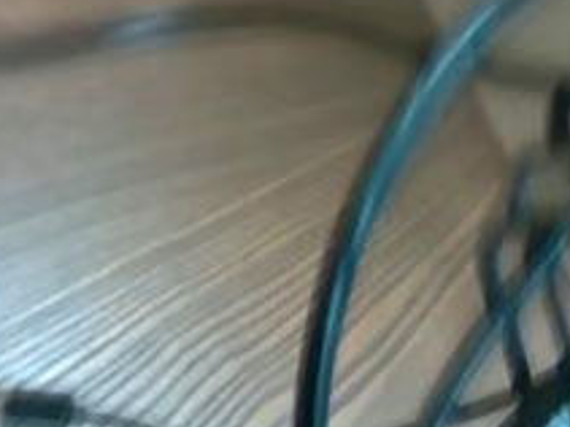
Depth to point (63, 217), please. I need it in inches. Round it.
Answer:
16 inches.
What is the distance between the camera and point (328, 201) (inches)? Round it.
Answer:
24 inches.
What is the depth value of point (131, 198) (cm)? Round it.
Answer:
46 centimeters.
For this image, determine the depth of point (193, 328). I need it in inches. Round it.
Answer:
18 inches.
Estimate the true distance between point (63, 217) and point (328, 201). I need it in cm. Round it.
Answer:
22 centimeters.
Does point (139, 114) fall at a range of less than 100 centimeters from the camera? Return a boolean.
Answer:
True
